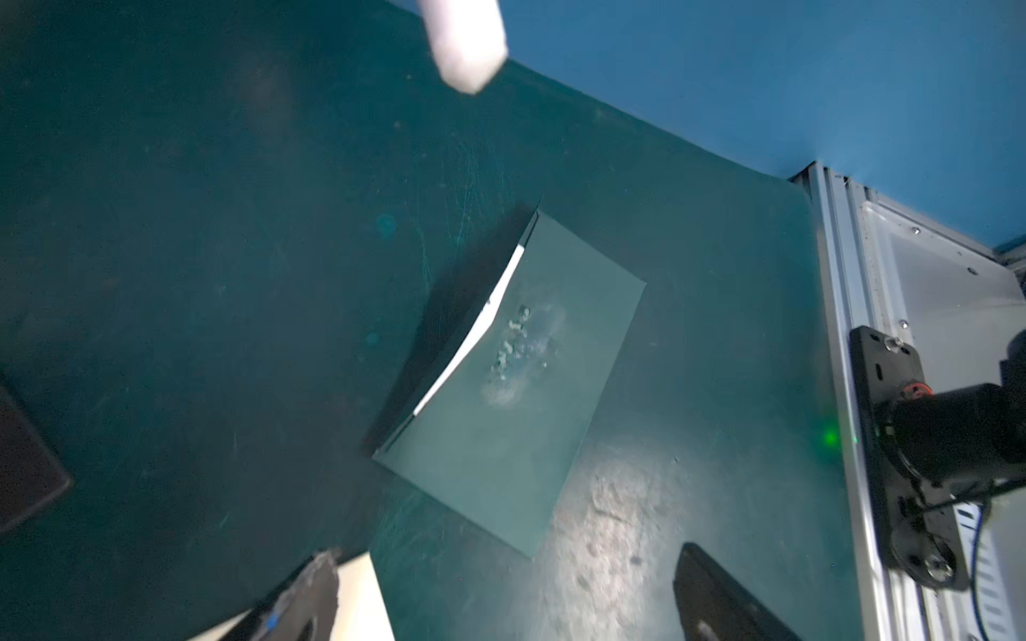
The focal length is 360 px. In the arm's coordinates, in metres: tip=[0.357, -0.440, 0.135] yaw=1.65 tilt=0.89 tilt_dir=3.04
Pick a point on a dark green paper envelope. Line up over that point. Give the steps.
Dark green paper envelope: at (486, 444)
Going straight down, the gripper lands at: (459, 527)
Offset right in the image ≈ 0.016 m
Offset up in the image ≈ 0.044 m
Image right, in the arm's axes = (cos(yaw), sin(yaw)) = (cos(1.65), sin(1.65)) = (-0.079, 0.997)
Image up, in the arm's axes = (-sin(yaw), cos(yaw)) = (-0.997, -0.079)
Move = offset right · image right + offset up · image up = 0.016 · (-0.079, 0.997) + 0.044 · (-0.997, -0.079) = (-0.045, 0.012) m
Goal = tip + move = (0.357, -0.440) + (-0.045, 0.012) = (0.312, -0.428) m
Distance to move = √((-0.045)² + 0.012²) = 0.047 m
Lined up before the move (within 0.02 m)? 0.047 ≥ 0.02, so no
